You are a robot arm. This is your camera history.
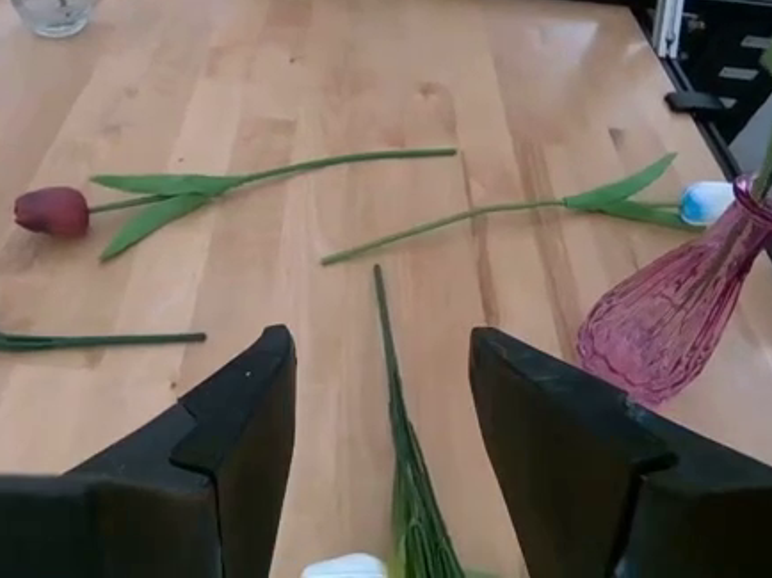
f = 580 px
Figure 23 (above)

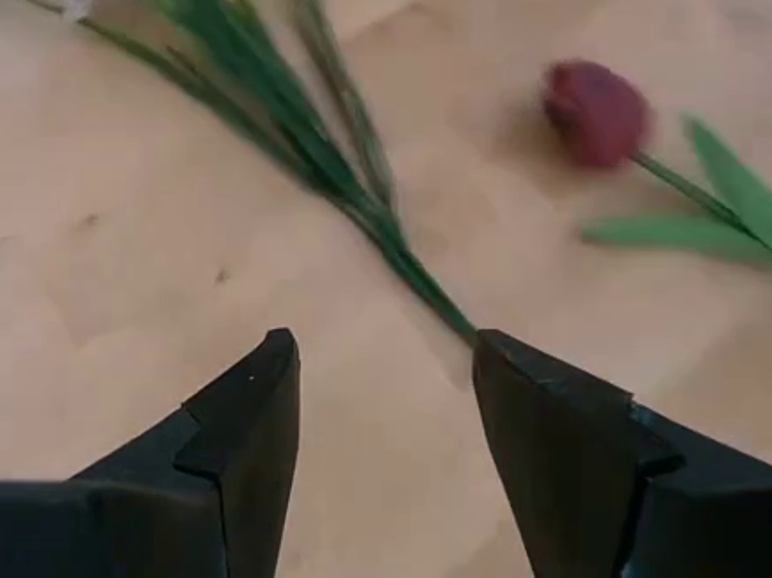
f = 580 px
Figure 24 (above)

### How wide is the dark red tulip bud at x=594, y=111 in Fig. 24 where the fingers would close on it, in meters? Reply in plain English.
About 0.033 meters across.

